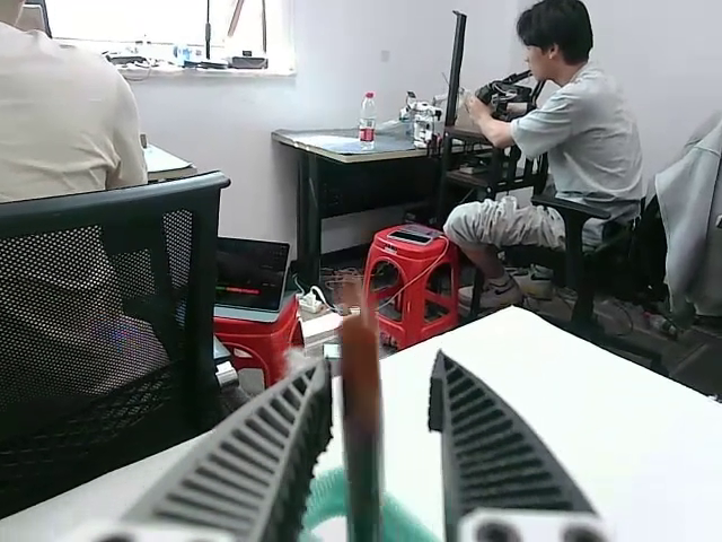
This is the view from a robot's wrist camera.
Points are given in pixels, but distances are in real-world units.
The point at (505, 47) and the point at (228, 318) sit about 2.32m from each other.
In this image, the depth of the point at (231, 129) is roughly 2.29m.
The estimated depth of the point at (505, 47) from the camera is 2.85m.
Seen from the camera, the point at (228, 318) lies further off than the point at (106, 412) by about 0.73m.
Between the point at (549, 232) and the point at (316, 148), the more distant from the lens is the point at (316, 148).
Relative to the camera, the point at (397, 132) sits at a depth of 2.61m.
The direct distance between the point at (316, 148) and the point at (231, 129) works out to 0.41m.
